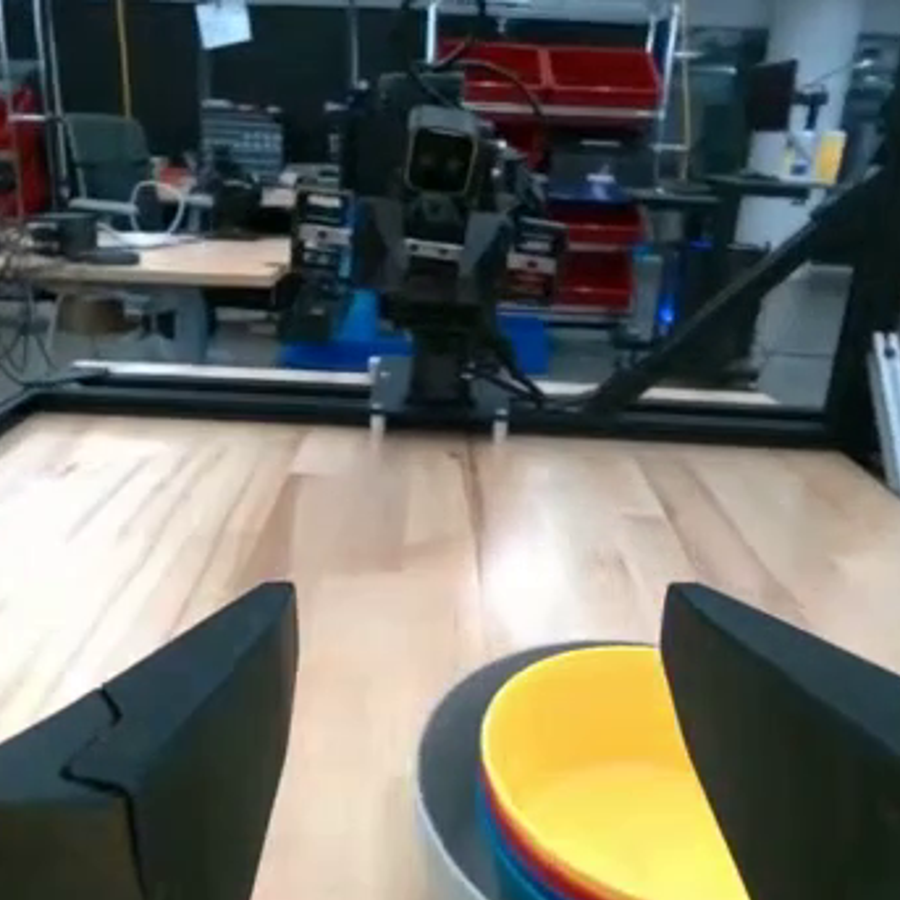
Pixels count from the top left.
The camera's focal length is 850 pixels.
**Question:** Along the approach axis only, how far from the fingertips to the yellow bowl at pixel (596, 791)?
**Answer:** 14.0 centimeters

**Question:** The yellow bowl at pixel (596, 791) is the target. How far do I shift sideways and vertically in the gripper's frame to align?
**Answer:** Right: 5.4 centimeters / down: 14.4 centimeters

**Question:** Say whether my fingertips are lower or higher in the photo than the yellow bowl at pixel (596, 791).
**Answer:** Higher

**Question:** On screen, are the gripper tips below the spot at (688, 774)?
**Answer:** No

